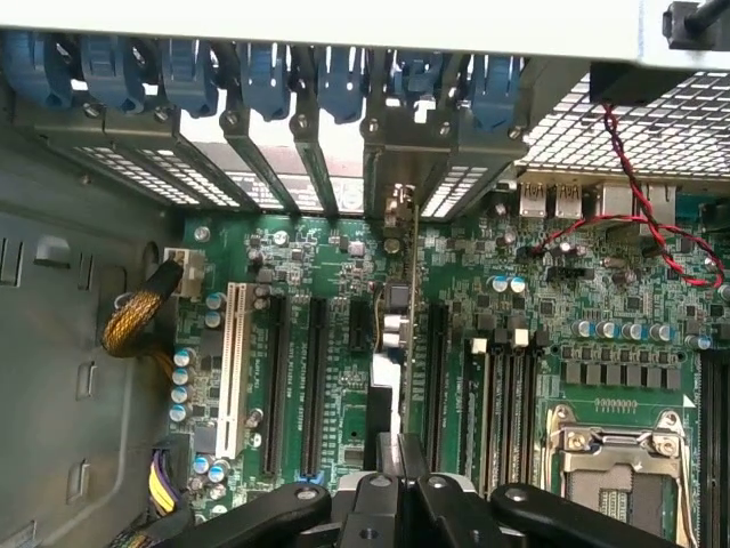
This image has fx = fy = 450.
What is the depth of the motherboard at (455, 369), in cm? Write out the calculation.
Real size: about 27.1 cm
Opposite edges: (176, 356), (700, 382)
Size in pixels = sqrt((700 - 176)^2 + (382 - 356)^2) = 525 px
Depth = focal length * real size / size in pixels = 450 * 27.1 / 525 = 23.2 cm
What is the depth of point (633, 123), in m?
0.151
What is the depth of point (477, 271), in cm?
23.7
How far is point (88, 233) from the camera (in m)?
0.170
